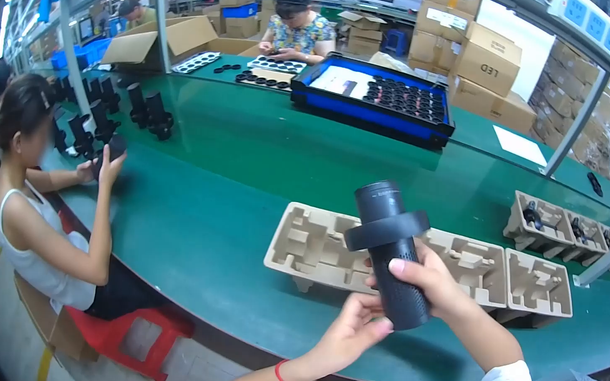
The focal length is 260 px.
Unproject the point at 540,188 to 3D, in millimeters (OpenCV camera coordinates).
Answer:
(1228, 10, 935)

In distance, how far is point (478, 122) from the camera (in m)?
0.99

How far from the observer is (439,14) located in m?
1.24

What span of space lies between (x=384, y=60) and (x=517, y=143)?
1055 millimetres

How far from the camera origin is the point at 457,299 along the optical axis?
9.47 inches

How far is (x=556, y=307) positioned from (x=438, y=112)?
859 millimetres

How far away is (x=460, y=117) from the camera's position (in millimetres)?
1020

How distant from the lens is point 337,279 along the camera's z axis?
0.40 metres

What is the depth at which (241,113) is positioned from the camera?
34.74 inches

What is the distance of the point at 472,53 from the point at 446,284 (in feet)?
4.64

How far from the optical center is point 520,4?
1.272ft

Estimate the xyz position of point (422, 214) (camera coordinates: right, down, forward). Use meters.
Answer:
(0.132, 0.029, 0.267)

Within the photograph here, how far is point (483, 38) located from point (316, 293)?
151.4 centimetres

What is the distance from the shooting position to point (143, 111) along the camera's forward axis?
764 mm

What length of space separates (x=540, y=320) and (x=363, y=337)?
1.603 ft

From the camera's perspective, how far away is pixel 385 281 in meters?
0.26

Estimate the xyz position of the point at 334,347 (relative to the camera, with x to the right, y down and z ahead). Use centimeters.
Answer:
(2.7, 18.3, 25.7)
